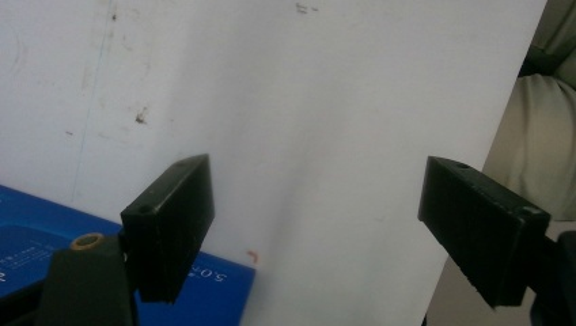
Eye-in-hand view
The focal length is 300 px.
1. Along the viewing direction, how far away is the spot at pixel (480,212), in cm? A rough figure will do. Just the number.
8
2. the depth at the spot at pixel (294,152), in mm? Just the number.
218
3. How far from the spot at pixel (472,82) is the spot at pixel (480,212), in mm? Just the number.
171
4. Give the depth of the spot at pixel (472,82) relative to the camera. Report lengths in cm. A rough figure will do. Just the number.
21
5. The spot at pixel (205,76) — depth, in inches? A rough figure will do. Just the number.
8
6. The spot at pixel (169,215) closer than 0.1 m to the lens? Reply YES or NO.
YES
